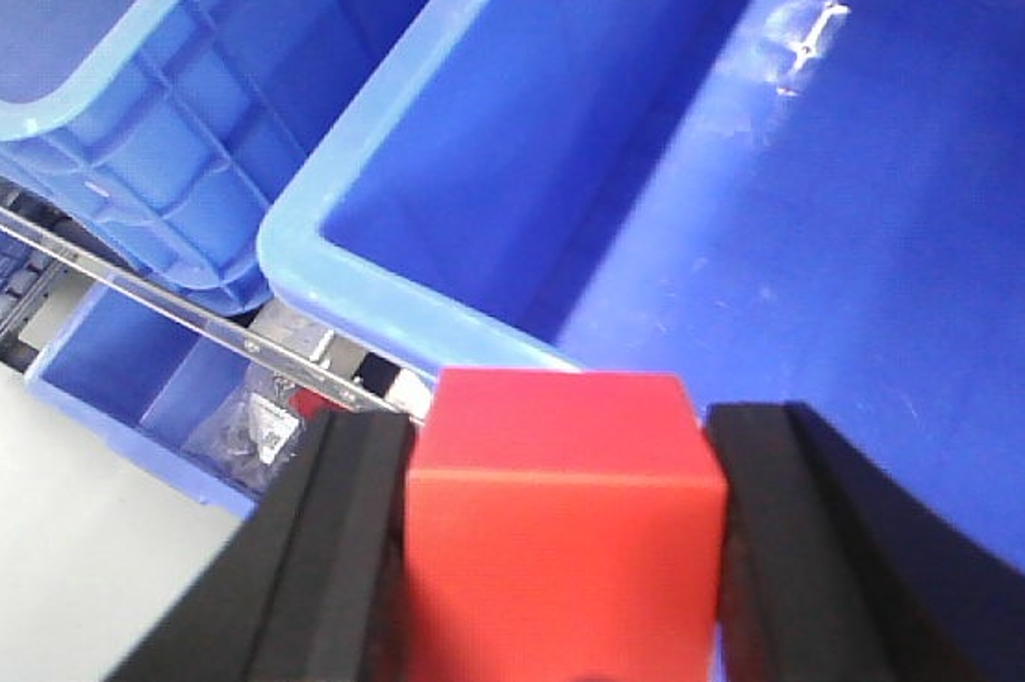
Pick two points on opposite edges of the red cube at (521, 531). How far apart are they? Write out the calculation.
Real span ≈ 3.1 cm
Opposite edges: (406, 531), (721, 531)
Apparent span = 721 - 406 = 315 px
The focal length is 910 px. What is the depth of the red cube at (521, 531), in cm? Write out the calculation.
Distance = focal length · real span / apparent span = 910 · 3.1 / 315 = 9.0 cm
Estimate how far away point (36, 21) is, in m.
0.553
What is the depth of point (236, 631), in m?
0.073
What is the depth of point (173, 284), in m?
0.449
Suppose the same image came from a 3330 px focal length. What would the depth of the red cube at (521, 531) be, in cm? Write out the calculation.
Distance = focal length · real span / apparent span = 3330 · 3.1 / 315 = 32.8 cm
